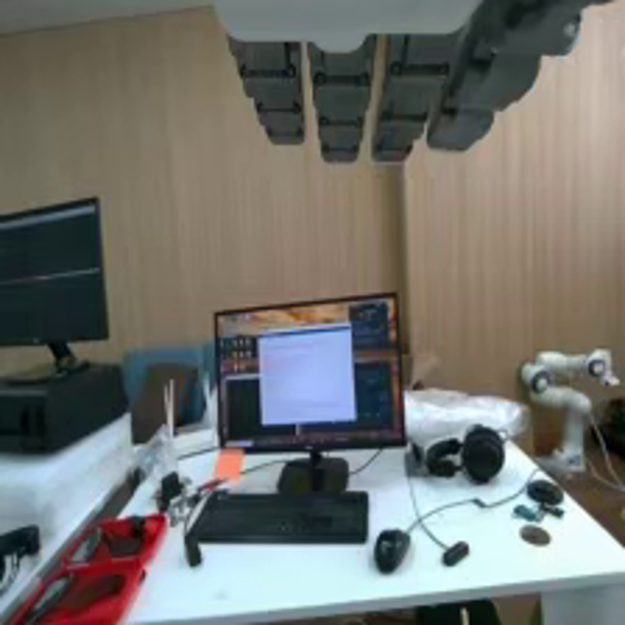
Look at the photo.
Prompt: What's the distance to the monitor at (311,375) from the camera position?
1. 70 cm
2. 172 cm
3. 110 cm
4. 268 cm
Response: 3. 110 cm

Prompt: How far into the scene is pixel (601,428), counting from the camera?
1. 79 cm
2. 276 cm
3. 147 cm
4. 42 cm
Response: 2. 276 cm

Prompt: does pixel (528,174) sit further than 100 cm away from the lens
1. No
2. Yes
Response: 2. Yes

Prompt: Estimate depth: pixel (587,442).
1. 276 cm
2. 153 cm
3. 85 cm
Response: 1. 276 cm

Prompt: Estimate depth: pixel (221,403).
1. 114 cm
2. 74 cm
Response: 1. 114 cm

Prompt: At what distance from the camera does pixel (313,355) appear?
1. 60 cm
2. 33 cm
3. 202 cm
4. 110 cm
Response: 4. 110 cm

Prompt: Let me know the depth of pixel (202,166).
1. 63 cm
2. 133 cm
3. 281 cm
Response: 3. 281 cm

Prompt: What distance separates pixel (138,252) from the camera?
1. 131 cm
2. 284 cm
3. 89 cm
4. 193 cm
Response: 2. 284 cm

